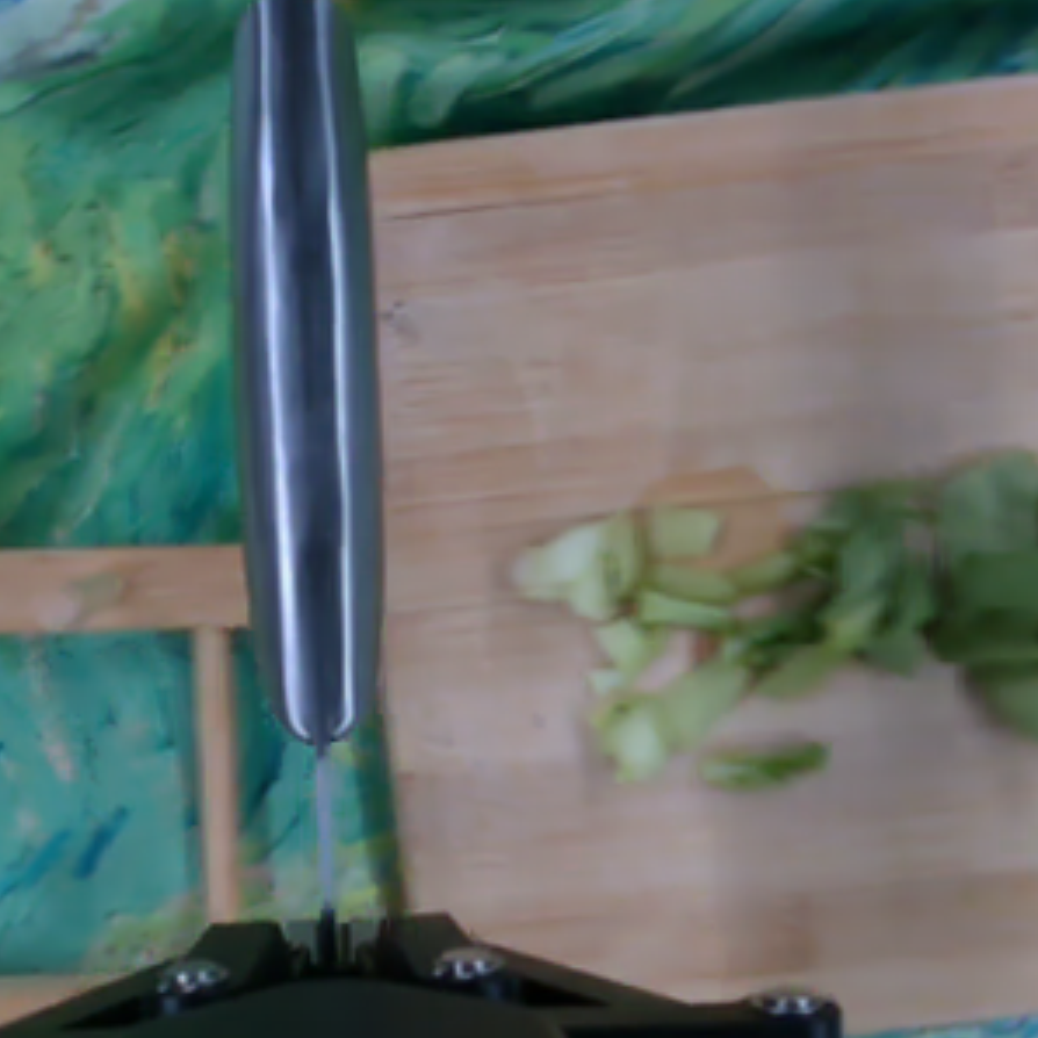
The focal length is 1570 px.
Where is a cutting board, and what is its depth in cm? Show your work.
Pixel: (743, 308)
Opposite edges: (887, 95), (979, 1016)
Span in pixels = sqrt((979 - 887)^2 + (1016 - 95)^2) = 926 px
Physical span ≈ 23.7 cm
Depth = focal length * physical span / span in pixels = 1570 * 23.7 / 926 = 40.2 cm
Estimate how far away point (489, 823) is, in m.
0.40
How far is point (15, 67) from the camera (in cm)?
40.7
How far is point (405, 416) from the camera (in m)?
0.40
